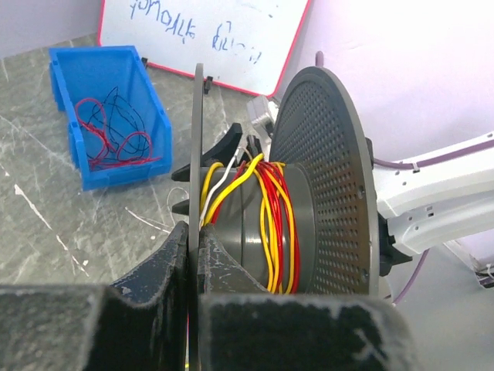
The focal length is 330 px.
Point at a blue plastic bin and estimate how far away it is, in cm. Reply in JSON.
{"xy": [97, 73], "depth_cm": 62.7}
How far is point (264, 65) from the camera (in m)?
0.764
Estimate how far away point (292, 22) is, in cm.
72.4
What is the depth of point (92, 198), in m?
0.564
